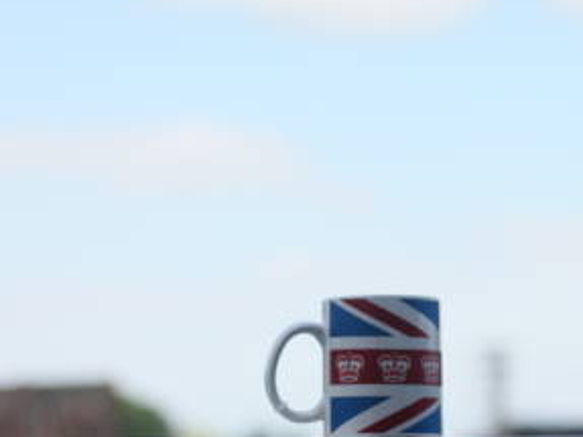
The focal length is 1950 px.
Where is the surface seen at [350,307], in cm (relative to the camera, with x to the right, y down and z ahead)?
(9, 14, 299)

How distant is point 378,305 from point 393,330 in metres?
0.04

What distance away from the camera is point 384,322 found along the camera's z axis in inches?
117

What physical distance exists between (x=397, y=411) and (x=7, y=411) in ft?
74.3

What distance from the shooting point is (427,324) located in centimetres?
300

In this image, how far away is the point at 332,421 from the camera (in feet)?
9.67

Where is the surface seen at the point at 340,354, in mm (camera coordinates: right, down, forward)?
(75, 209, 2992)

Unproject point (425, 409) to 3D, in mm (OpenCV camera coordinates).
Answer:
(203, 288, 2942)

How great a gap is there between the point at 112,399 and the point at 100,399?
4.18 ft

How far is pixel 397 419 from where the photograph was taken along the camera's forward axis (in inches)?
114

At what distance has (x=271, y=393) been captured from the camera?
3087 millimetres

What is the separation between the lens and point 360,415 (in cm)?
292

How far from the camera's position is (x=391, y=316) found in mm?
2973

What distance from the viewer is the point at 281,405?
122 inches

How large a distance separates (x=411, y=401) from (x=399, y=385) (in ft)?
0.11

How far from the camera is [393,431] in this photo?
290cm
